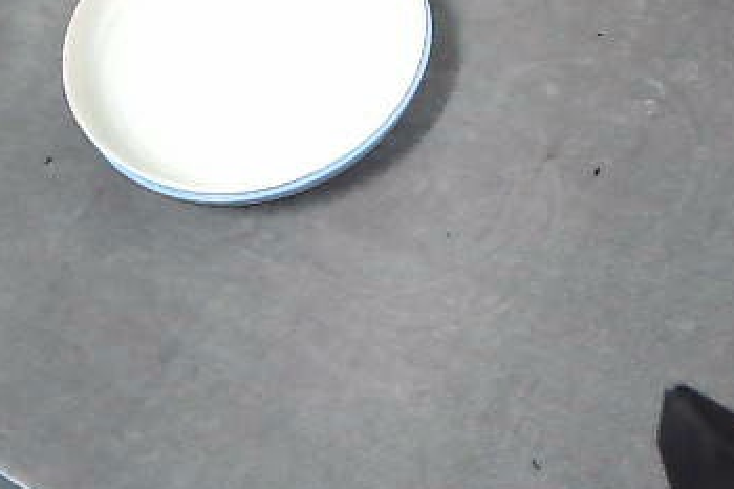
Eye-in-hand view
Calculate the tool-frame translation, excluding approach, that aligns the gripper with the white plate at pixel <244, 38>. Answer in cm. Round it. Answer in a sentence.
The alignment correction needed for the white plate at pixel <244, 38> in the gripper's frame is 4 cm to the left and 4 cm down.

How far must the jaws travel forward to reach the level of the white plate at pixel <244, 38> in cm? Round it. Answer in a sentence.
Counting only the direction the gripper points, the white plate at pixel <244, 38> is ahead of the jaw tips by 43 cm.

